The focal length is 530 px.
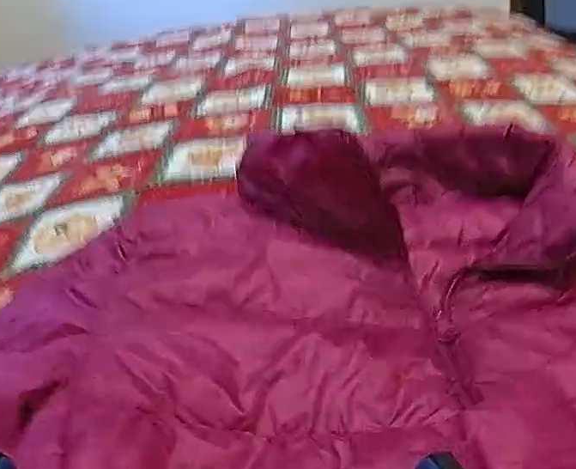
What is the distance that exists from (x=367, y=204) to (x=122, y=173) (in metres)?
0.269

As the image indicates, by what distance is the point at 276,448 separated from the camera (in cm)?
18.4

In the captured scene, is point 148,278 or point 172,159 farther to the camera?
point 172,159

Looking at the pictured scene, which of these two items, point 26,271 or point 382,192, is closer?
point 382,192

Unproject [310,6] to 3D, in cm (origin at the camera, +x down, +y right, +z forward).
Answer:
(-93.3, 11.4, 202.4)

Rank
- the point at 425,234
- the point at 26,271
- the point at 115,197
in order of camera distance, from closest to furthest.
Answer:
the point at 425,234
the point at 26,271
the point at 115,197

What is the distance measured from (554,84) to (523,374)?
528 mm

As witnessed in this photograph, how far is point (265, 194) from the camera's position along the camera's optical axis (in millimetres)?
321

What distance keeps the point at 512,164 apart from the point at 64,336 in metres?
0.289

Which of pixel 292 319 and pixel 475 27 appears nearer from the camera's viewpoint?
pixel 292 319

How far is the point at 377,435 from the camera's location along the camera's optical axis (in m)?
0.189

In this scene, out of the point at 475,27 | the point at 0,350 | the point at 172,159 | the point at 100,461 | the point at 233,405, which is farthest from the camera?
the point at 475,27

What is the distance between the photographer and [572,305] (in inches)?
9.38

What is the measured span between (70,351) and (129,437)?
0.058m

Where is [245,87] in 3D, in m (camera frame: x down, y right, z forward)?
(-0.193, -0.051, 0.671)

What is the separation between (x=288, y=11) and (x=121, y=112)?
1.586 meters

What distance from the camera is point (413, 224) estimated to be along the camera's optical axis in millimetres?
316

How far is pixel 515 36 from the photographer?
84.5cm

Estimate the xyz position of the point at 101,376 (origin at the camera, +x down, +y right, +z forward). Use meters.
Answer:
(0.057, -0.075, 0.199)

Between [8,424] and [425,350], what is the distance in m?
0.182

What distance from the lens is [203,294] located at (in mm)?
252

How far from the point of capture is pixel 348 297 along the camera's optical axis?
0.847ft

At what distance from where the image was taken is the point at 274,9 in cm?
202.1
